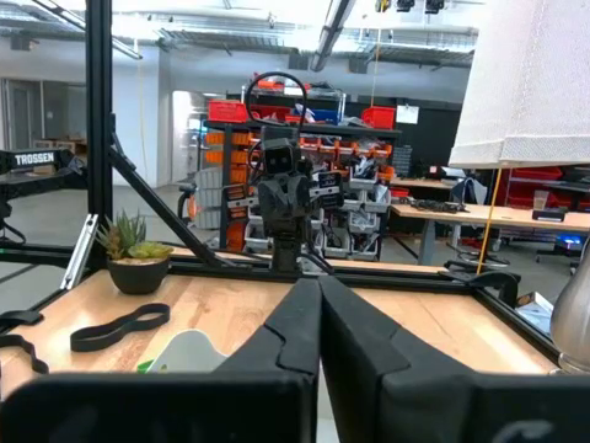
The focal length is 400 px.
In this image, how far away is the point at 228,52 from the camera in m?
5.006

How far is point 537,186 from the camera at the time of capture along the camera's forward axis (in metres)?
3.751

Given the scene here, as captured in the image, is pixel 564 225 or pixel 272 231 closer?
pixel 272 231

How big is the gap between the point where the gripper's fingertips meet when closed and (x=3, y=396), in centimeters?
41.8

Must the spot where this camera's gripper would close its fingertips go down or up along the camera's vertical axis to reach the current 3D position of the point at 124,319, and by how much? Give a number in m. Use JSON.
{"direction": "down", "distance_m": 0.117}

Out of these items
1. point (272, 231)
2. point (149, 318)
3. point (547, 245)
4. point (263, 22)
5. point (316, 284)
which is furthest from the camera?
point (263, 22)

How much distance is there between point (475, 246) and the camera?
12.105 ft

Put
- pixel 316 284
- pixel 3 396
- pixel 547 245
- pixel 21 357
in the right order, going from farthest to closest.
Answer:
1. pixel 547 245
2. pixel 21 357
3. pixel 3 396
4. pixel 316 284

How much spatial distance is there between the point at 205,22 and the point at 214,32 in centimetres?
14.7

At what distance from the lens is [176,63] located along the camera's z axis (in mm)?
4960

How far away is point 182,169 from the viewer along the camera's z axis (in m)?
5.194

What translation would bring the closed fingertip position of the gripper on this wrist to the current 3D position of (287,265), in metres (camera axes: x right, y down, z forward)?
(-0.022, 0.064, 0.653)

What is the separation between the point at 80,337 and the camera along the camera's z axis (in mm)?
487

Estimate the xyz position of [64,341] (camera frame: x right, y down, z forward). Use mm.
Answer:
(-287, 149, 479)

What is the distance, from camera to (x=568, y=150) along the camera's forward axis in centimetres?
23.5

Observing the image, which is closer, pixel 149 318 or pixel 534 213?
pixel 149 318

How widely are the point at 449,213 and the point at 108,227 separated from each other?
206.9cm

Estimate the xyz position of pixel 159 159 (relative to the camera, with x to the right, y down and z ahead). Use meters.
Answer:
(-1.755, -0.802, 5.054)

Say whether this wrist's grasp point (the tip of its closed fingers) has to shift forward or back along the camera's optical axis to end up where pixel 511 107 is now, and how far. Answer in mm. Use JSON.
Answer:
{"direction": "forward", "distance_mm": 150}

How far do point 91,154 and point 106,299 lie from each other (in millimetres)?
269

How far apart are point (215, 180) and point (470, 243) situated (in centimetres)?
239.8

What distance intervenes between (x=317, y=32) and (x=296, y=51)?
0.355 m

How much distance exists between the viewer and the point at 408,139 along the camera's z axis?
13.345ft

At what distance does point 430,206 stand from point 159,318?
223.6cm

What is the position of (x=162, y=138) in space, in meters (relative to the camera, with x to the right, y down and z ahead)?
(-1.707, -1.071, 5.052)

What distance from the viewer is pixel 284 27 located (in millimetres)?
4687

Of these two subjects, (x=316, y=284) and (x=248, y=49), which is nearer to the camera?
(x=316, y=284)
